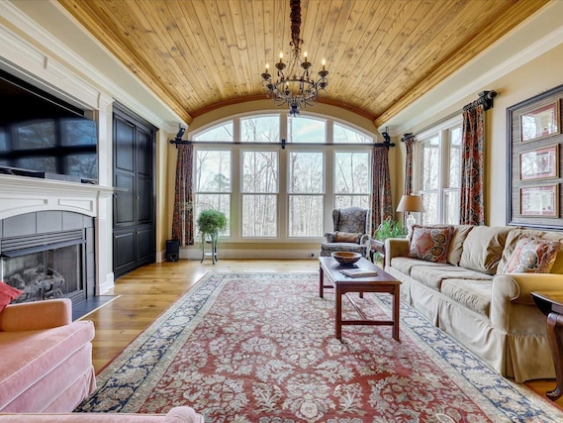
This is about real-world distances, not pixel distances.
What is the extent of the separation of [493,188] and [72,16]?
475 centimetres

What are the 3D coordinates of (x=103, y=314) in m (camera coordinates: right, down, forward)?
(-1.83, 1.06, 2.81)

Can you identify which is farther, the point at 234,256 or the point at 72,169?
the point at 234,256

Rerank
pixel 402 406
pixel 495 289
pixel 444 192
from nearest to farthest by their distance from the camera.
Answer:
pixel 402 406 < pixel 495 289 < pixel 444 192

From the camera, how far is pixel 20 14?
231 centimetres

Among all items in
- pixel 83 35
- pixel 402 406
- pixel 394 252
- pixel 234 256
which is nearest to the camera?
pixel 402 406

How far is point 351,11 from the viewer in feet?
9.69

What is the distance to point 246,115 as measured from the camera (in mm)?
5805

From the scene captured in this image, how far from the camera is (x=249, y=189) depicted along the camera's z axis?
591 cm

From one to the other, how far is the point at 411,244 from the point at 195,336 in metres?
2.76

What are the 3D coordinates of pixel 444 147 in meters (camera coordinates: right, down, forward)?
(2.58, -1.02, 4.34)

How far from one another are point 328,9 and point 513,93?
2.24 meters

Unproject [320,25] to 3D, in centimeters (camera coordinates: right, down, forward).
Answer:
(45, -218, 322)

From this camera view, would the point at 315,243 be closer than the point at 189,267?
No

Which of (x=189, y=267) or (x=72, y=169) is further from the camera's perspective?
(x=189, y=267)

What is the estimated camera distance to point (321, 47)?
12.1 feet

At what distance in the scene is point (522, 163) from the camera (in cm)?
290

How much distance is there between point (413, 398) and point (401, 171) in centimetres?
478

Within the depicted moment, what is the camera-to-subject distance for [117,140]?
4030mm

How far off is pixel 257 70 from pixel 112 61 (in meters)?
2.12

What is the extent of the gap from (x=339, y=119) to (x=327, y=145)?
60 centimetres

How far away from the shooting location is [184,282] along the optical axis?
3.95m

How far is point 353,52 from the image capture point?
3808mm
